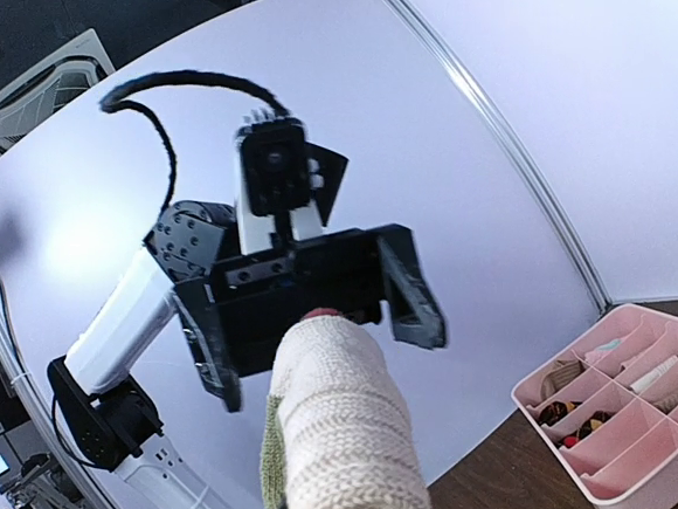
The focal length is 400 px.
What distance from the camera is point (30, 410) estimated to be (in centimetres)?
50.5

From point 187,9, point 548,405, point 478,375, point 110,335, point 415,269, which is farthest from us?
point 187,9

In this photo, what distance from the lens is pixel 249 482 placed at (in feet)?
1.882

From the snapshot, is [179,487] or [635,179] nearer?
[179,487]

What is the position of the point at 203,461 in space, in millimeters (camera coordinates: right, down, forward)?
(-223, 338, 564)

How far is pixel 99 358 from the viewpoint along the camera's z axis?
1.098ft

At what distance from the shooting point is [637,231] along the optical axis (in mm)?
573

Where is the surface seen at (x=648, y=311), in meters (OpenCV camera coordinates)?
(0.432, 0.080, 0.433)

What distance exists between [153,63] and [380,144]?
0.465 metres

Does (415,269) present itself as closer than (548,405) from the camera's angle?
Yes

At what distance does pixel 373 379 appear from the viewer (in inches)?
3.49

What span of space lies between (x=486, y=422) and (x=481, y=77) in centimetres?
68.8

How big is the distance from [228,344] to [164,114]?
1.860 ft

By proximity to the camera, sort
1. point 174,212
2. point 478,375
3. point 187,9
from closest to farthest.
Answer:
1. point 174,212
2. point 478,375
3. point 187,9

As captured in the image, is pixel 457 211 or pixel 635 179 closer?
pixel 635 179

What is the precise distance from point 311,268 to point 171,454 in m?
0.314

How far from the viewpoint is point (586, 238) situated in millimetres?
706

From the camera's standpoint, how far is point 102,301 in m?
0.574

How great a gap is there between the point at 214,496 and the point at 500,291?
0.595 meters

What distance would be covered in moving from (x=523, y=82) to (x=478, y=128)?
0.141m

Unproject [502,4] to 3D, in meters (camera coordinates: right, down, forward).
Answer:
(0.287, -0.446, 0.567)

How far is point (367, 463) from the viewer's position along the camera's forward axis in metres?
0.061

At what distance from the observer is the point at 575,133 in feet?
1.967
